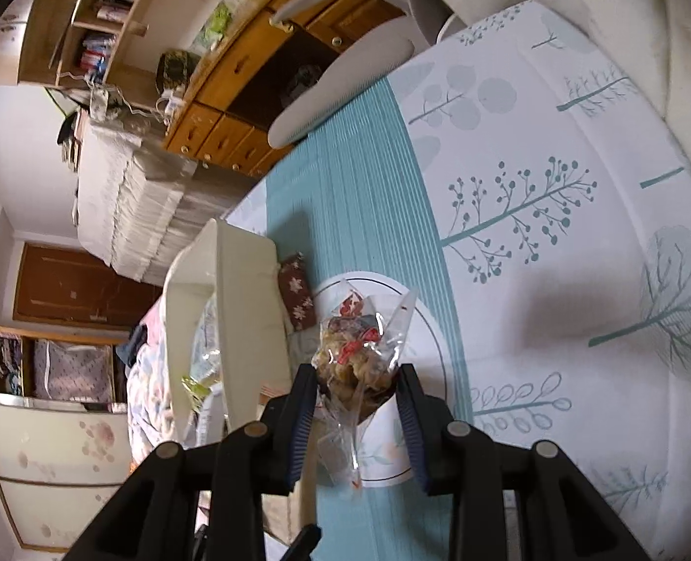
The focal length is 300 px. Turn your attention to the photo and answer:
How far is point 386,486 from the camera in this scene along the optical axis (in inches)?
8.61

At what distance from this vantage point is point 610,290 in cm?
13.1

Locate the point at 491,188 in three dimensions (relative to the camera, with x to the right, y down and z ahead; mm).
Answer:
(106, -68, 195)

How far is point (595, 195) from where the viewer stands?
14.0cm

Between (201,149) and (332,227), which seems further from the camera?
(201,149)

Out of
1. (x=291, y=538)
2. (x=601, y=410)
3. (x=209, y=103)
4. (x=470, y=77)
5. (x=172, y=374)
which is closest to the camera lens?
(x=601, y=410)

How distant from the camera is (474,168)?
20.6cm

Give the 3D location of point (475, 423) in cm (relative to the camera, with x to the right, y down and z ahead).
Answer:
(9.1, 10.0, 18.0)

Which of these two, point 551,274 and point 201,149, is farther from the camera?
point 201,149

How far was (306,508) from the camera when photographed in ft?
0.509

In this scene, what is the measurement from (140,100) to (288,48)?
78.0 centimetres

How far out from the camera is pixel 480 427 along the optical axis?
0.580ft

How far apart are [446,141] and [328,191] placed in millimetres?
142

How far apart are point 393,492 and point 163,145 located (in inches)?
59.90

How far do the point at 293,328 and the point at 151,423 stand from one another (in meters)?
1.204

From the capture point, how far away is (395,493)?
0.691 feet

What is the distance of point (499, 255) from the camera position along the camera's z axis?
0.187 m

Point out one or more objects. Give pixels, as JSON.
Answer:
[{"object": "clear cellophane snack bag", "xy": [355, 363]}]
